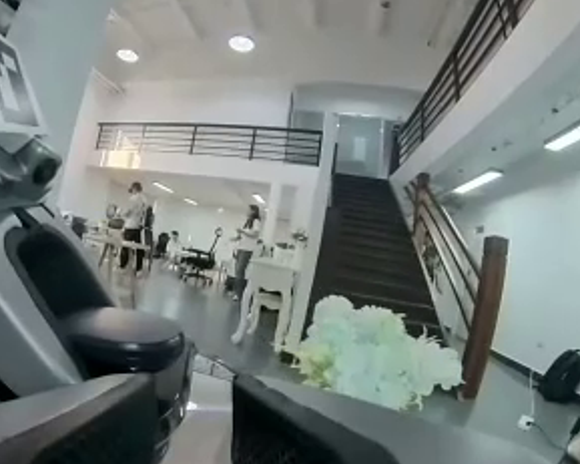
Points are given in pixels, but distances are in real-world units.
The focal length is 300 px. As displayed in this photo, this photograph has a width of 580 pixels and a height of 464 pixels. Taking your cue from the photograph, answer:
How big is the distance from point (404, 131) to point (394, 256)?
313.9 centimetres

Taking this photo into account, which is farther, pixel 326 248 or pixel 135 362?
pixel 326 248

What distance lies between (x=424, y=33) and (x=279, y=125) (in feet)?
12.945

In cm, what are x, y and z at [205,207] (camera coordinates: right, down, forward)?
(-186.5, -54.9, 661.3)

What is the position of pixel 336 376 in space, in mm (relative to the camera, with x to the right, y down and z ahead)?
(41, 115, 240)

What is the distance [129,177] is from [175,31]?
3.902 metres

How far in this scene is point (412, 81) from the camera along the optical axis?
21.119 feet

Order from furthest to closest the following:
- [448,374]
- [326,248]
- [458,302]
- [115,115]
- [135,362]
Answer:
[115,115]
[458,302]
[326,248]
[448,374]
[135,362]

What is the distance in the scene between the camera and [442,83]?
4044 mm

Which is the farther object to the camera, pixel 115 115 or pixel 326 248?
pixel 115 115

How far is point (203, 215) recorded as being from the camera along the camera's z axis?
6606 millimetres

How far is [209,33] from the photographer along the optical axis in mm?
6558

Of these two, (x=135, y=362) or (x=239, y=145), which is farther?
(x=239, y=145)

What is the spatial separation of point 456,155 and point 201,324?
3.592 metres

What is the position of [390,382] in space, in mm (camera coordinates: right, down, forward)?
(85, 120, 240)

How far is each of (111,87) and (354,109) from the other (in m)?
6.202

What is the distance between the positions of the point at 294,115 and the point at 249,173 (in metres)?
1.812

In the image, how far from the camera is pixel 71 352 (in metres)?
0.095

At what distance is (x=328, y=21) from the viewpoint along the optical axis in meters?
6.328

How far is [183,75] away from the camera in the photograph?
22.015 feet

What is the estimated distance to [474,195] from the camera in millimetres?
5082

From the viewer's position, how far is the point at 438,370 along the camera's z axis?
267 mm

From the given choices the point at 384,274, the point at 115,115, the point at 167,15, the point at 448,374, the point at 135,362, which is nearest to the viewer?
the point at 135,362
